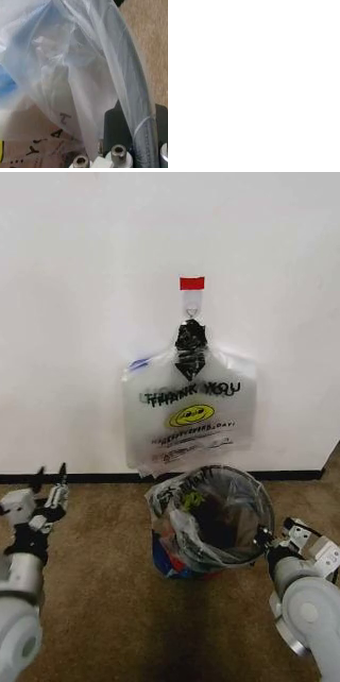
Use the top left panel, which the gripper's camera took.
**Give me the depth of point 155,27. Use inches.**
15.7 in.

**Nearer to camera: point 132,10, or point 163,43?**
Point 163,43.

**From point 167,17, how far is point 132,10? Use inches.**
3.7 in.

**Distance between point 159,8 and point 163,43 please
Use inches.**
2.6 in.

**What's the camera's distance to point 166,19? Use inches.**
15.2 in.

**Report the depth value at point 161,7. Use inches.**
15.7 in.

**Give the depth of point 167,17 relative to the camera. Use inches.**
15.1 in.

**At what distance from the camera does point 159,8 appear? Use inches.**
15.8 in.

